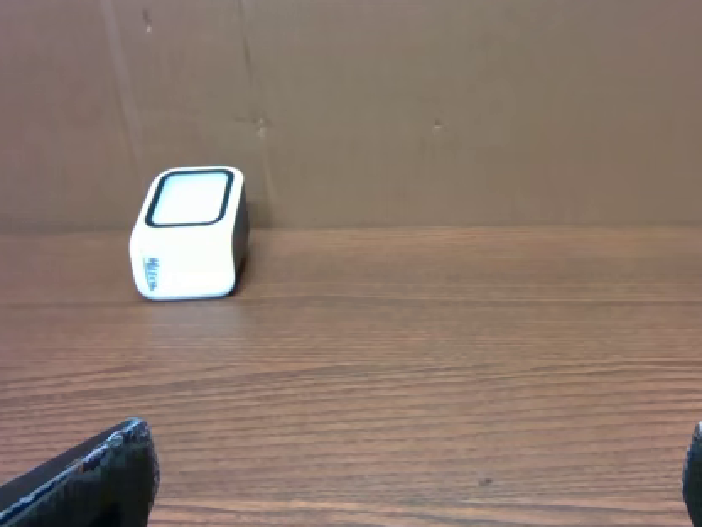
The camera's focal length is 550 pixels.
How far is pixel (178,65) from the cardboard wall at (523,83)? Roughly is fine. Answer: around 36 cm
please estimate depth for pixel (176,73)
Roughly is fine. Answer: around 59 cm
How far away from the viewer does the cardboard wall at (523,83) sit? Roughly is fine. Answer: around 54 cm
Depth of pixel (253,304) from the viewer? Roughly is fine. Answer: around 51 cm
